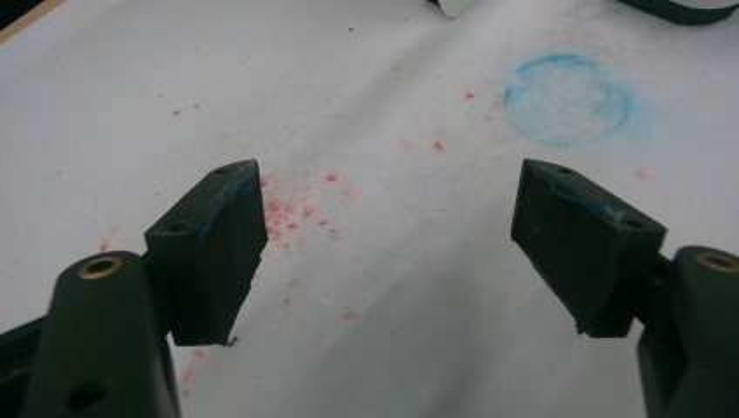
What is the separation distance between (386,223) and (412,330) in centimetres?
4.0

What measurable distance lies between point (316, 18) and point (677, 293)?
8.56 inches

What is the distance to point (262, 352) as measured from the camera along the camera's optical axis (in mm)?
131

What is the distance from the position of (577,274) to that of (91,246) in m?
0.200

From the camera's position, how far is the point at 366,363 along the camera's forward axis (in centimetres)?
12.1

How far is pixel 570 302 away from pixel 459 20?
155mm

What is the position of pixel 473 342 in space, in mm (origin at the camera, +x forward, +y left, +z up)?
(117, -32, -41)

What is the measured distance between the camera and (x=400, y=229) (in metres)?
0.141

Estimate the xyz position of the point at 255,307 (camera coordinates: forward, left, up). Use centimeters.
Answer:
(14.0, 4.2, -3.6)

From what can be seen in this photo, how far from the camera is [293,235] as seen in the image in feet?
0.496

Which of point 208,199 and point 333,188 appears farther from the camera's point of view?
point 333,188

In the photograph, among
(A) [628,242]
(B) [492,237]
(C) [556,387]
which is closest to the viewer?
(A) [628,242]

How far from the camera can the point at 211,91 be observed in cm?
21.2

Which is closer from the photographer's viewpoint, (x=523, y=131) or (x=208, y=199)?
(x=208, y=199)

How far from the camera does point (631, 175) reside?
0.425 ft

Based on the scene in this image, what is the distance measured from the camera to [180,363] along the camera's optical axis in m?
0.137

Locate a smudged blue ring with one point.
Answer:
(567, 100)

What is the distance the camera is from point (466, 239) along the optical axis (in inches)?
5.24
